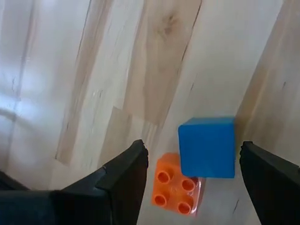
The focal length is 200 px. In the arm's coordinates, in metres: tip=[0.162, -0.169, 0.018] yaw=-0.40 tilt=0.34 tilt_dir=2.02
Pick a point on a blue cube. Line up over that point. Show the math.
Blue cube: pixel (206, 147)
Spot straight below the gripper: (195, 147)
Error right in the image ≈ 0.006 m
Error up in the image ≈ 0.000 m
Image right, in the arm's axes = (cos(yaw), sin(yaw)) = (cos(-0.40), sin(-0.40)) = (0.921, -0.389)
Image up, in the arm's axes = (-sin(yaw), cos(yaw)) = (0.389, 0.921)
Move = error right × image right + error up × image up = 0.006 × (0.921, -0.389) + 0.000 × (0.389, 0.921) = (0.006, -0.002) m
Goal = tip + move = (0.162, -0.169) + (0.006, -0.002) = (0.168, -0.171) m
Length of the move = √(0.006² + (-0.002)²) = 0.006 m
Lined up already (within 0.02 m)? 0.006 < 0.02, so yes
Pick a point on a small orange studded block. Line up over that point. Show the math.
Small orange studded block: pixel (176, 190)
Spot straight below the gripper: (195, 147)
Error right in the image ≈ -0.014 m
Error up in the image ≈ -0.032 m
Image right, in the arm's axes = (cos(yaw), sin(yaw)) = (cos(-0.40), sin(-0.40)) = (0.921, -0.389)
Image up, in the arm's axes = (-sin(yaw), cos(yaw)) = (0.389, 0.921)
Move = error right × image right + error up × image up = -0.014 × (0.921, -0.389) + (-0.032) × (0.389, 0.921) = (-0.025, -0.024) m
Goal = tip + move = (0.162, -0.169) + (-0.025, -0.024) = (0.137, -0.193) m
Length of the move = √((-0.025)² + (-0.024)²) = 0.035 m
Lined up already (within 0.02 m)? 0.035 ≥ 0.02, so no
